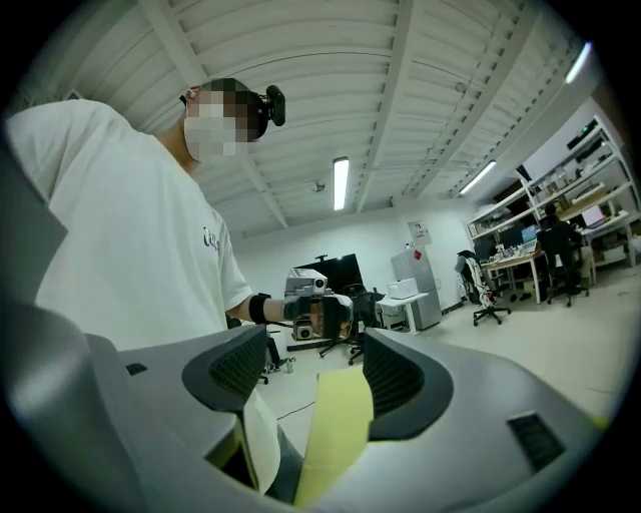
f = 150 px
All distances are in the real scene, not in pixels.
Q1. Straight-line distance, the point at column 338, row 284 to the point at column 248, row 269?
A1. 1.99 m

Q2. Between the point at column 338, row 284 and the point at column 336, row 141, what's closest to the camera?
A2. the point at column 336, row 141

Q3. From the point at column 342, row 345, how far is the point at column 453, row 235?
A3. 3.58 m

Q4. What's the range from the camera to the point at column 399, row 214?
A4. 3.14 m

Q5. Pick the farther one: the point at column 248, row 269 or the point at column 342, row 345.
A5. the point at column 248, row 269

